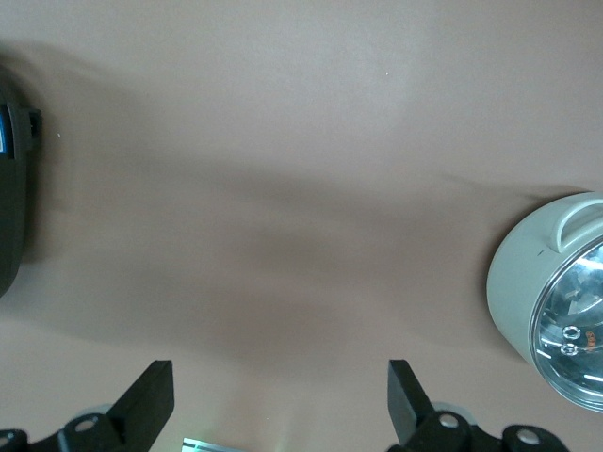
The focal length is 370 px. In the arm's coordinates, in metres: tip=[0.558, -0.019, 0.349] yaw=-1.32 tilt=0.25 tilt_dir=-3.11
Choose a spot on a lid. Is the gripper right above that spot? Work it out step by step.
Lid: pixel (566, 329)
Spot straight below the gripper: (310, 191)
Gap right in the picture ≈ 0.315 m
Gap up in the picture ≈ -0.151 m
Picture right, in the arm's axes = (cos(yaw), sin(yaw)) = (cos(-1.32), sin(-1.32)) = (0.248, -0.969)
Picture up, in the arm's axes = (-sin(yaw), cos(yaw)) = (0.969, 0.248)
Move = gap right * picture right + gap up * picture up = 0.315 * (0.248, -0.969) + (-0.151) * (0.969, 0.248) = (-0.068, -0.343) m
Target = tip + move = (0.558, -0.019) + (-0.068, -0.343) = (0.490, -0.362) m
Length of the move = sqrt((-0.068)^2 + (-0.343)^2) = 0.350 m
Lined up (within 0.02 m)? 0.350 >= 0.02, so no
